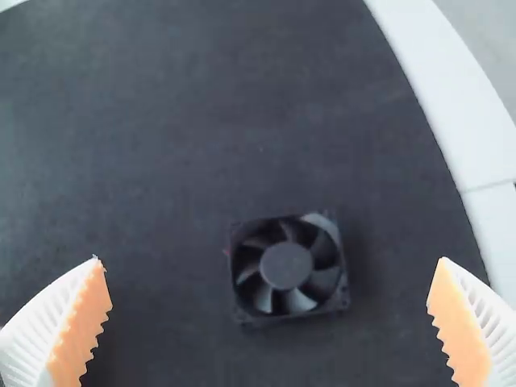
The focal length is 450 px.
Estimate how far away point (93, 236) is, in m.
0.42
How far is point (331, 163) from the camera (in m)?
0.44
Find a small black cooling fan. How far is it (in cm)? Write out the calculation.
Location: (285, 258)
Edge pixels: (231, 274), (342, 259)
Apparent size = sqrt((342 - 231)**2 + (274 - 259)**2) = 112 px
Real size ~ 9.2 cm
Depth = focal length * real size / apparent size = 450 * 9.2 / 112 = 37.0 cm
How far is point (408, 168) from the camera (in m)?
0.43
